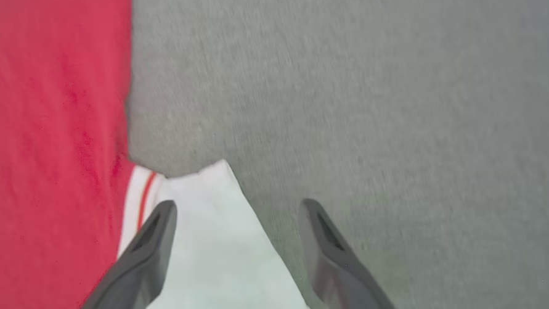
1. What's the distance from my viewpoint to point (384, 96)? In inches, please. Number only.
8.5
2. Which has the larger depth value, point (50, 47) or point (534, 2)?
point (534, 2)
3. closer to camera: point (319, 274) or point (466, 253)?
point (319, 274)
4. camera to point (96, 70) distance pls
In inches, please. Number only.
8.2
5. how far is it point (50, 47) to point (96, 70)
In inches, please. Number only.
1.9
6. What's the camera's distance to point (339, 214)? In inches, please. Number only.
7.6
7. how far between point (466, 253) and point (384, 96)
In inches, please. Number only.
4.2
